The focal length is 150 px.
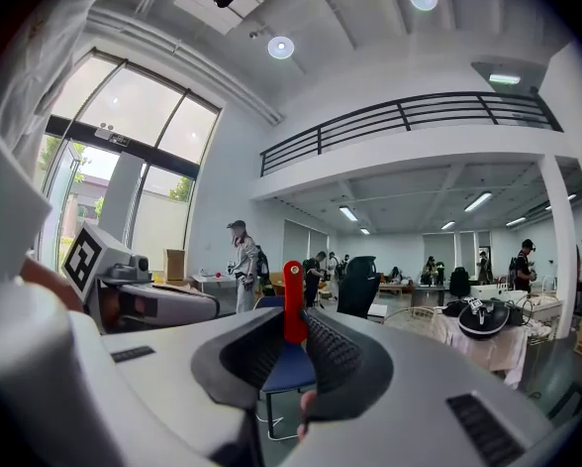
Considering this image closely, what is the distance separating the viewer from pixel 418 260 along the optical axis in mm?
4633

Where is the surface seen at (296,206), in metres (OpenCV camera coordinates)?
(0.159, -0.797, 4.409)

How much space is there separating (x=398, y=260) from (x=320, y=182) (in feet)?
16.453

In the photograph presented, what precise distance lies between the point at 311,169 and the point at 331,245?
13.225 feet

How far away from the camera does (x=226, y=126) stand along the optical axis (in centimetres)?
285.4

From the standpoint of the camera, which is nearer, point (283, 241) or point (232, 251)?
point (232, 251)

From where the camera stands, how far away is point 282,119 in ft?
11.637

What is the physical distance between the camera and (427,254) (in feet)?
15.013

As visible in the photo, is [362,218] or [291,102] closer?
[291,102]

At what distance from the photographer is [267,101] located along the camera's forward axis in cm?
336.3

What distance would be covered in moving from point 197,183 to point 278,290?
2984mm

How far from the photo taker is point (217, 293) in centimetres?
242.8

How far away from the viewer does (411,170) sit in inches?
78.94

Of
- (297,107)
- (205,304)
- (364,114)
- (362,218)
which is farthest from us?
(362,218)

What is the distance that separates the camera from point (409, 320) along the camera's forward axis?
252.3 centimetres

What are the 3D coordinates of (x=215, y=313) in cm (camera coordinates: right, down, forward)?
(-8.2, 8.5, 14.0)

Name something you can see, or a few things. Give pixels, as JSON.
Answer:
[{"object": "utility knife", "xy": [293, 300]}]

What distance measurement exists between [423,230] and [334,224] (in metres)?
3.647
